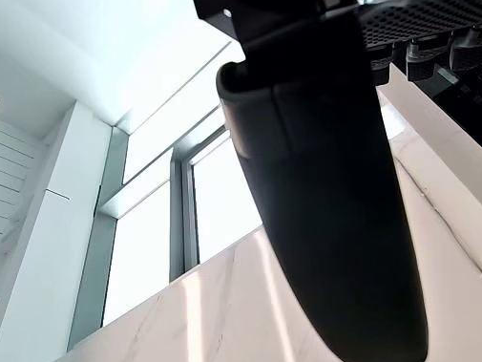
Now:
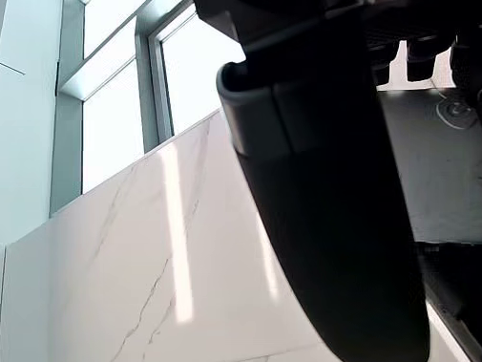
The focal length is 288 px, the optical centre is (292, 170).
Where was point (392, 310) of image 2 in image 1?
on the gripper
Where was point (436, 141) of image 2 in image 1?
out of view
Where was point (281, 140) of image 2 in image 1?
on the gripper
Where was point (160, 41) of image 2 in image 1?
[192, 165]
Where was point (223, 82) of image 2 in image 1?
on the gripper
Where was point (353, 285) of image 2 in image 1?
on the gripper
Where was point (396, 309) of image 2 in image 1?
on the gripper
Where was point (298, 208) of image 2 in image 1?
on the gripper
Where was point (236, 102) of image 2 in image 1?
on the gripper
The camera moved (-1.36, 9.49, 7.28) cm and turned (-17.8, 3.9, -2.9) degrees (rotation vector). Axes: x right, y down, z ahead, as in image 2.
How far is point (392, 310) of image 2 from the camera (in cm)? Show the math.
Match in image 1: it moves with the camera, so can't triangulate
Estimated depth ≈ 6.0 cm
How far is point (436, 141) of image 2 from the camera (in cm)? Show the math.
Match in image 1: out of view, so can't triangulate
Estimated depth ≈ 9.9 cm
